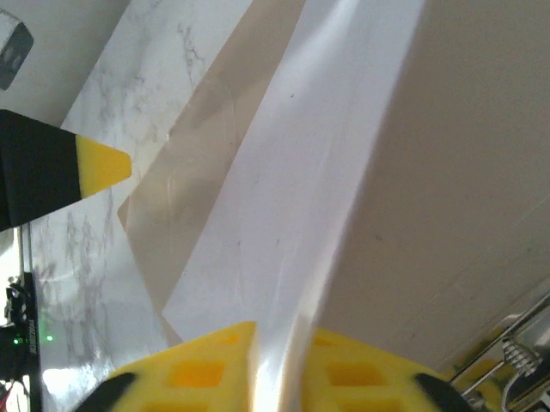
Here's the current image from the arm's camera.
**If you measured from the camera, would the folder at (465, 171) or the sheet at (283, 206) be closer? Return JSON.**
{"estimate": "folder"}

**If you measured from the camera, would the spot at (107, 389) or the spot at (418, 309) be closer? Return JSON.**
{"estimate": "spot at (107, 389)"}

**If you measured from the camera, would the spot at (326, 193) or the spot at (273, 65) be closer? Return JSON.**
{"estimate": "spot at (326, 193)"}

